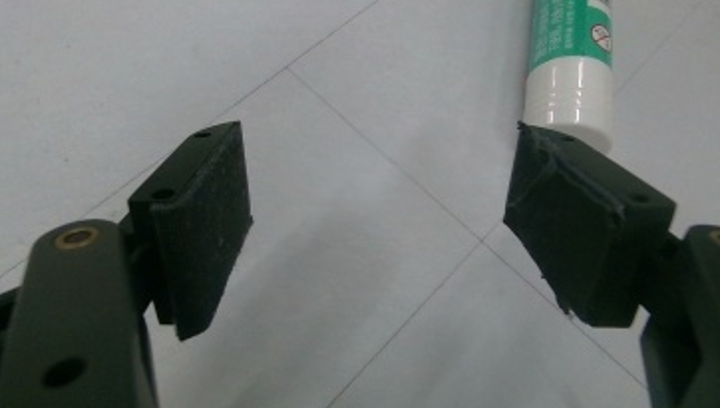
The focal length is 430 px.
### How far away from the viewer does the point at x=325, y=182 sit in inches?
roughly 5.6 in

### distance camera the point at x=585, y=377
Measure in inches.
roughly 4.9 in

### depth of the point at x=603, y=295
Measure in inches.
roughly 3.1 in

